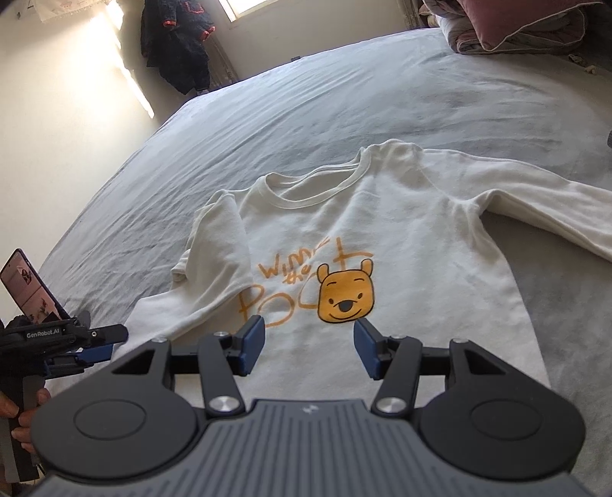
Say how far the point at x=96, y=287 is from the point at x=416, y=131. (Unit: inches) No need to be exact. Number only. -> 24
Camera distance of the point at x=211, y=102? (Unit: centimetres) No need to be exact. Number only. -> 126
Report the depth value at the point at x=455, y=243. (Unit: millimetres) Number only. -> 216
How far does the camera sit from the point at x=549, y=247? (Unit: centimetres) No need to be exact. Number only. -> 17
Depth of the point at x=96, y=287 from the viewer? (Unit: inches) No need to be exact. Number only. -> 17
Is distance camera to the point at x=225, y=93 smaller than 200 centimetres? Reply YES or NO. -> YES
